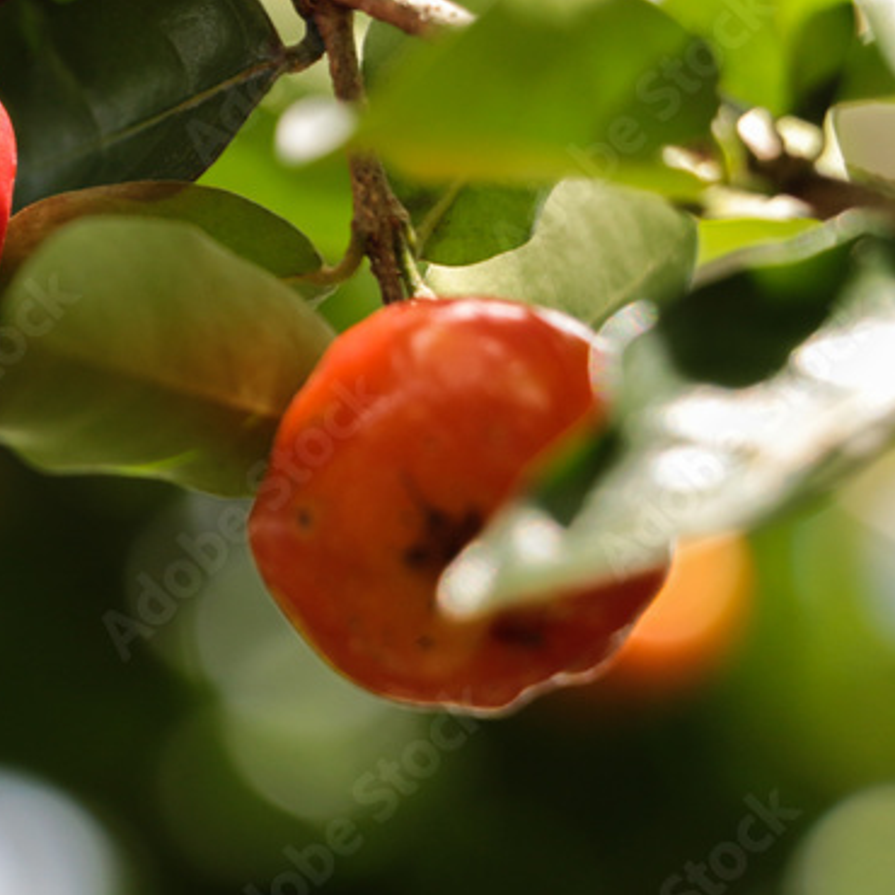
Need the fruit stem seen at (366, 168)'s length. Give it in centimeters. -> 1.6 centimeters
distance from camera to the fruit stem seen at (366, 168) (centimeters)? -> 14.2 centimeters
